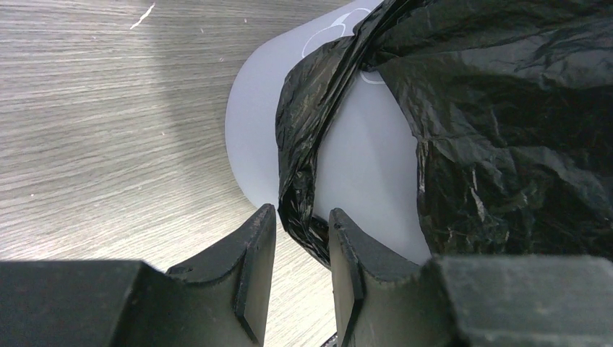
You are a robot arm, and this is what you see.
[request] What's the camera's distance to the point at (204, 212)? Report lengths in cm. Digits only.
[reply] 26.0
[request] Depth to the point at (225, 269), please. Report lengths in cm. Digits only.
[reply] 7.5
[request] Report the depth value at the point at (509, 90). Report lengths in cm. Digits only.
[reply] 9.7
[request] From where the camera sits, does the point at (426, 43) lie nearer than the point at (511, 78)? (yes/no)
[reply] no
